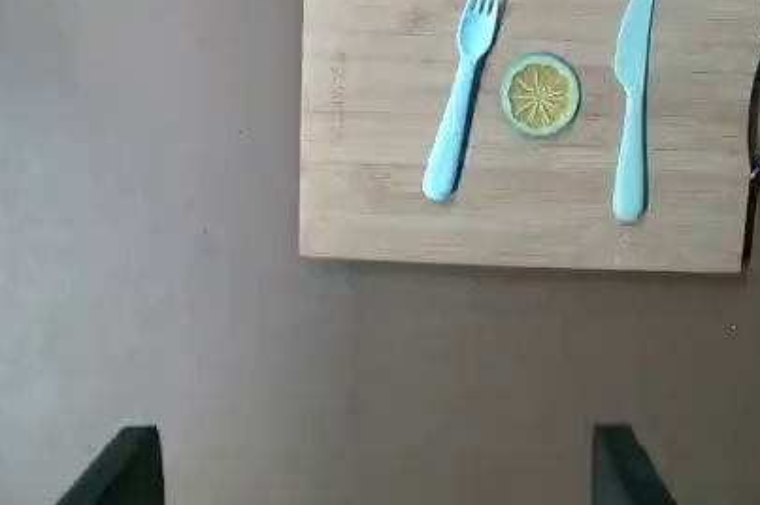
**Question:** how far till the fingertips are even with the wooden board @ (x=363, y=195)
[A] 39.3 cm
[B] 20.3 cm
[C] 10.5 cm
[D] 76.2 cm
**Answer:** A

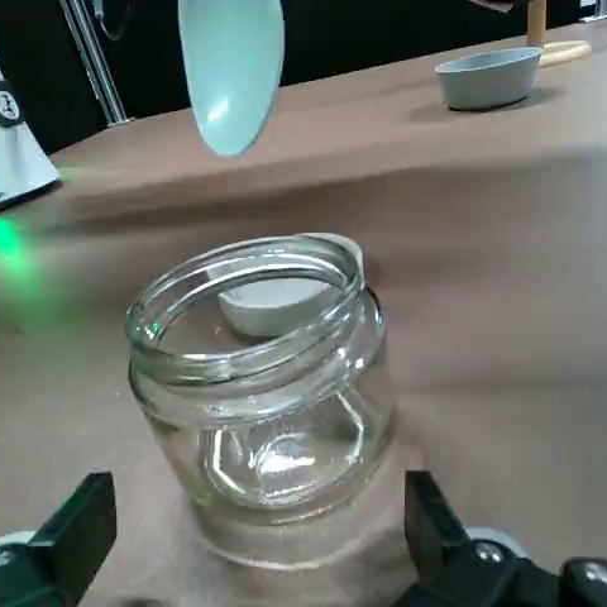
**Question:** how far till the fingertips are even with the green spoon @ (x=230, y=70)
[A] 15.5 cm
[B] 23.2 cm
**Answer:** B

